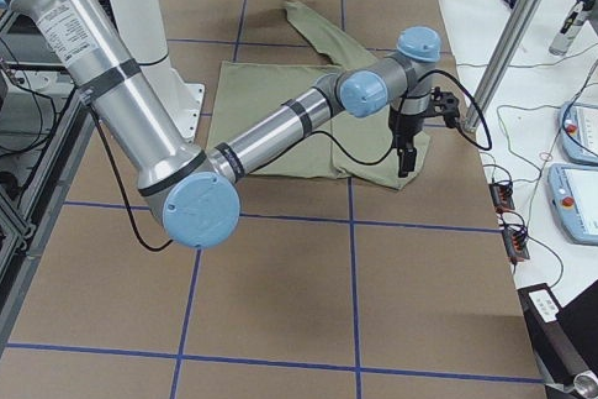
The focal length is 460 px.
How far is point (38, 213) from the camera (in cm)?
229.1
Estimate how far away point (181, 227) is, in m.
0.65
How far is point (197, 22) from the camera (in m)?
1.79
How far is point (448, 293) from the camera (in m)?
1.12
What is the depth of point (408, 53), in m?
0.80
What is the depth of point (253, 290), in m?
1.12
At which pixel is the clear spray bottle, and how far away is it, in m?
(566, 32), 1.824 m
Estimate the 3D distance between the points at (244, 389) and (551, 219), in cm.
105.9
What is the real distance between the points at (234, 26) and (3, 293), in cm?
153.5
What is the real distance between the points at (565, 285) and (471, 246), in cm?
30.3
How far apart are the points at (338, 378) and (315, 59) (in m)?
1.15
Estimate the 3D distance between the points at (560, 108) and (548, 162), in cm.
29.1
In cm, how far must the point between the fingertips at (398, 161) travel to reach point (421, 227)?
24.8
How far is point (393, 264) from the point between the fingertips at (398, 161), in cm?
26.7
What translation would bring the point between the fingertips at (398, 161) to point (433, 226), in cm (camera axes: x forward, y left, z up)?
16.8, -14.2, -15.2
